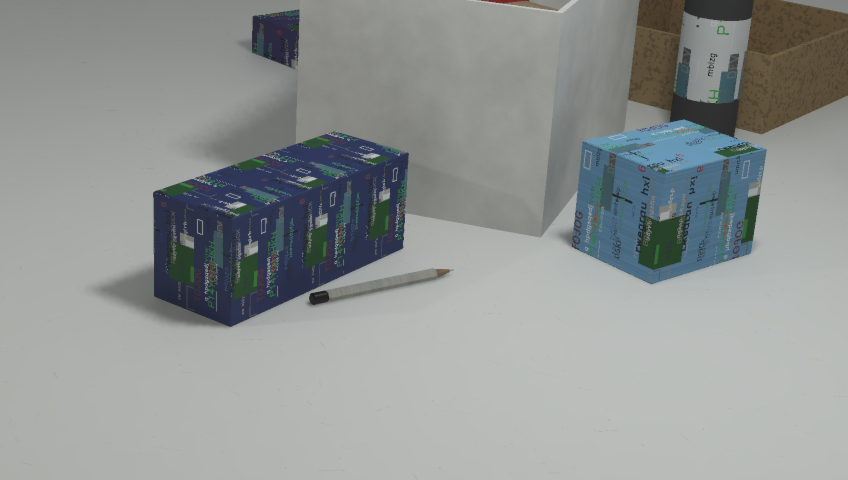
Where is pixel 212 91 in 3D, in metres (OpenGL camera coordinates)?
(-0.201, 0.141, -1.401)

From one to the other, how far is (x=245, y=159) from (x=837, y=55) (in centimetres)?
62.3

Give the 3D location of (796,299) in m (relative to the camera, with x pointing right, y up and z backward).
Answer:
(0.257, -0.041, -1.021)

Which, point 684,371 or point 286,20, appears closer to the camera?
point 684,371

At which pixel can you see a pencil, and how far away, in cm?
(376, 285), 98.5 cm

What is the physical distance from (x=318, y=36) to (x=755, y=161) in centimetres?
33.4

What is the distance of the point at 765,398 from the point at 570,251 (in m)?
0.237

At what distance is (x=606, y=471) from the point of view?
789mm

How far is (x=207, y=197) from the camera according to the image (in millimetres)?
928

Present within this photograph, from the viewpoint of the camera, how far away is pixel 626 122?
1.388 metres

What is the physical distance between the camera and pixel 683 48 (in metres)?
1.323

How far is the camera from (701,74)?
131.4 cm

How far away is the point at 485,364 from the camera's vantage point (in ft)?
2.949

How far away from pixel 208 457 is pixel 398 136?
0.396 meters

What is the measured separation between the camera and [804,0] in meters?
1.953

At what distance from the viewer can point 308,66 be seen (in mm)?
1116

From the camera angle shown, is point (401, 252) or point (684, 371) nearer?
point (684, 371)

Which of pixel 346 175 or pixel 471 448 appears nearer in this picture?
pixel 471 448
